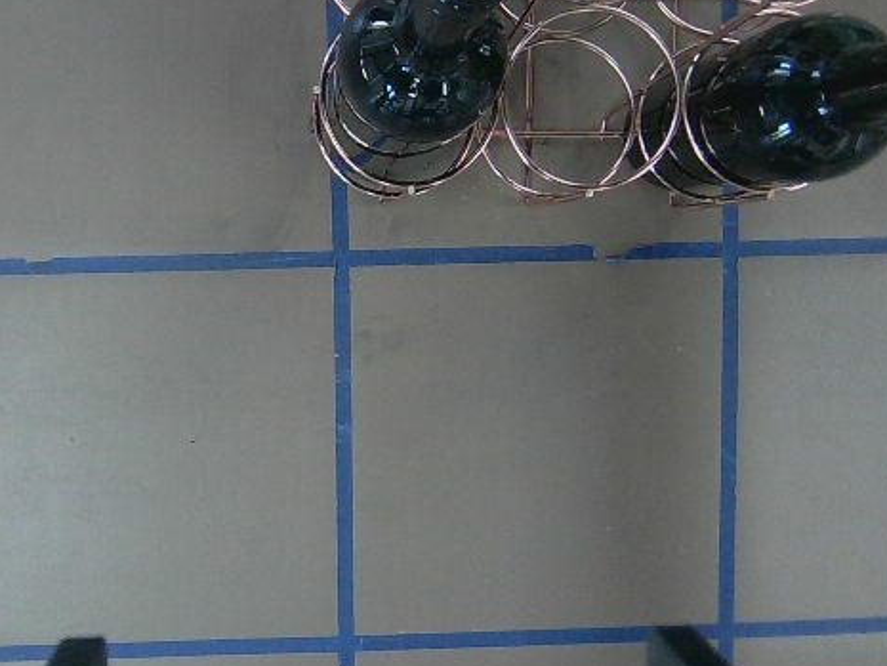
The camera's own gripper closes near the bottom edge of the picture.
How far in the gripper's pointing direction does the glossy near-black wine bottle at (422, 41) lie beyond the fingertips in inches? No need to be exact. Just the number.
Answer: 7
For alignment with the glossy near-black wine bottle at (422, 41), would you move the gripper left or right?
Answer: right
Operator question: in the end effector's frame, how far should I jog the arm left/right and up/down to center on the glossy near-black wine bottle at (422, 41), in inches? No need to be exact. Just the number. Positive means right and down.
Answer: (1, -6)
